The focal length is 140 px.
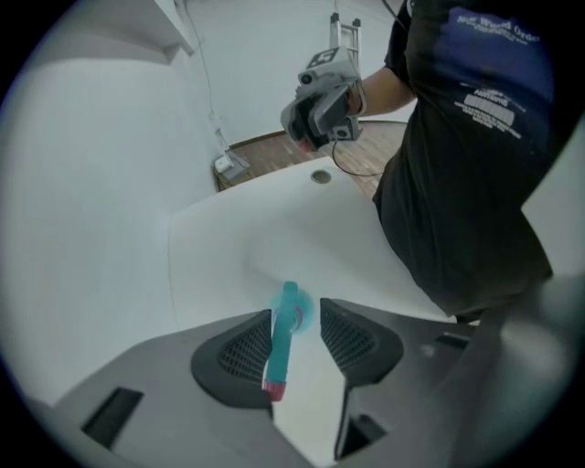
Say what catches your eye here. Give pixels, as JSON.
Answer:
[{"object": "spray bottle", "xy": [281, 352]}]

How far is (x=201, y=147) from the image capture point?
33.74 inches

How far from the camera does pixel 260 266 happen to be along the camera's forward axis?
30.1cm

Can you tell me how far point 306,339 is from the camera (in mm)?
227

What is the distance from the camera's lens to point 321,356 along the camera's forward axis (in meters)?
0.211

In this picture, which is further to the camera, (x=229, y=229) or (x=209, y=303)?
(x=229, y=229)

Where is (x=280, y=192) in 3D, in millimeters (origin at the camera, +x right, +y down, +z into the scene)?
(-43, -119, 394)

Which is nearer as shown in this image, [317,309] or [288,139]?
[317,309]

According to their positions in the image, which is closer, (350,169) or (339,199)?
(339,199)

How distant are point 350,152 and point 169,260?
1991 millimetres

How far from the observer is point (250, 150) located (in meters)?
1.773

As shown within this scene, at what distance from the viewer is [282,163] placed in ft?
5.174

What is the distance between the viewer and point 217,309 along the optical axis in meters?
0.259

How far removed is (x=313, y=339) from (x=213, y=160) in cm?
152.2

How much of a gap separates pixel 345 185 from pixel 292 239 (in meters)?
0.233

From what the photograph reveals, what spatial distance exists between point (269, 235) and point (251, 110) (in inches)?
81.56

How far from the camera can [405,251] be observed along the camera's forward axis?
24.5cm

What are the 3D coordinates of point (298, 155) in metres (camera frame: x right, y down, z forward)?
(0.046, -0.988, 1.634)
